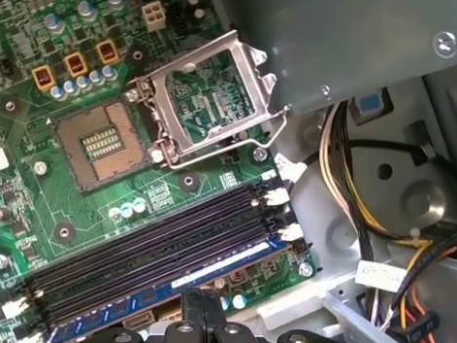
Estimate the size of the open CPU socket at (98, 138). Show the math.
Physical size ≈ 4.1 cm
Edges: (86, 109), (116, 178)
Size in the image = √((116 − 86)² + (178 − 109)²) = 75 px
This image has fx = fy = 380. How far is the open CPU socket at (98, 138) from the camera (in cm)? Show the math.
Distance from the camera = focal length × physical size ÷ size in the image = 380 × 4.1 ÷ 75 = 20.8 cm
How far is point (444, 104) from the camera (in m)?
0.225
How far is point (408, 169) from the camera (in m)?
0.234
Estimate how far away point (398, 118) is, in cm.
23.2
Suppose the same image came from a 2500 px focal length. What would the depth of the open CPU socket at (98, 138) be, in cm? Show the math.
Distance from the camera = focal length × physical size ÷ size in the image = 2500 × 4.1 ÷ 75 = 136.7 cm
